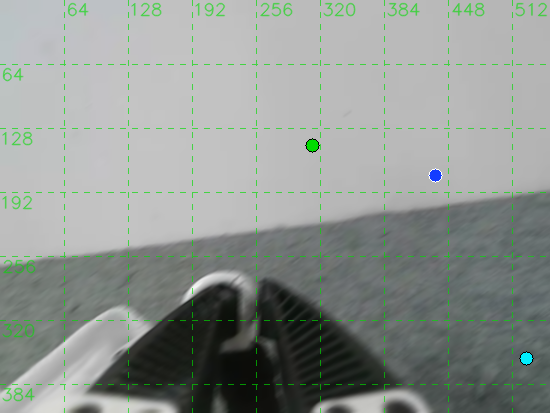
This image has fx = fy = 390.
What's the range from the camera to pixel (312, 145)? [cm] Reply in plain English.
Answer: Looks like 41.1 centimetres.
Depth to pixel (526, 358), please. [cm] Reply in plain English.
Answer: The camera is 27.9 centimetres from pixel (526, 358).
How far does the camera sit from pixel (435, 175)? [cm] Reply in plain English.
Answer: I'd say 43.5 centimetres.
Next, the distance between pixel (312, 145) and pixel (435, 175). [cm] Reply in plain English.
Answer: Estimated: 14.4 centimetres.
